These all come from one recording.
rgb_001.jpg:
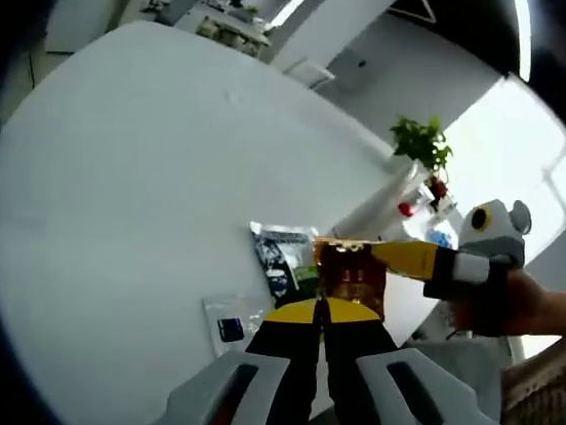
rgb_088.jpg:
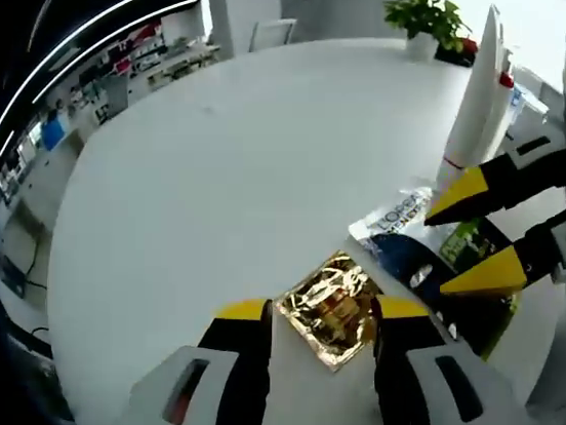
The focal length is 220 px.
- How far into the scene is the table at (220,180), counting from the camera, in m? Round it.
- 0.23 m
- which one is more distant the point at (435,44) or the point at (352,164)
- the point at (435,44)
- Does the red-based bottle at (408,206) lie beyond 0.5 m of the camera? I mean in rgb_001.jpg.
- no
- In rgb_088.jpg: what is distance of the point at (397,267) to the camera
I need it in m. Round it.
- 0.14 m
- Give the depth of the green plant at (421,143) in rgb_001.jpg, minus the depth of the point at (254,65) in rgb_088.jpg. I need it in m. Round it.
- 0.26 m
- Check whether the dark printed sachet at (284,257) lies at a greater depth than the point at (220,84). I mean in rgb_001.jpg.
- no
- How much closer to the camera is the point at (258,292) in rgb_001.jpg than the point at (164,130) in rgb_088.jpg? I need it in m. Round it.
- 0.14 m
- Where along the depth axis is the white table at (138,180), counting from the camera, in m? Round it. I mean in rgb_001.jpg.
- 0.21 m
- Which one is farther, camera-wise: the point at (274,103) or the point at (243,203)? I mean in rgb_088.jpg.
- the point at (274,103)
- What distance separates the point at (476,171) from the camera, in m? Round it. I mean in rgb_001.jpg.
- 1.54 m
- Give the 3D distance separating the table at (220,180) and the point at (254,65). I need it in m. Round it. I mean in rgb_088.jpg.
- 0.56 m
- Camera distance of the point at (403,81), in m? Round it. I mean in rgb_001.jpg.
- 2.07 m
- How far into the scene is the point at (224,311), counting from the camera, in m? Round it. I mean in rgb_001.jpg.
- 0.19 m
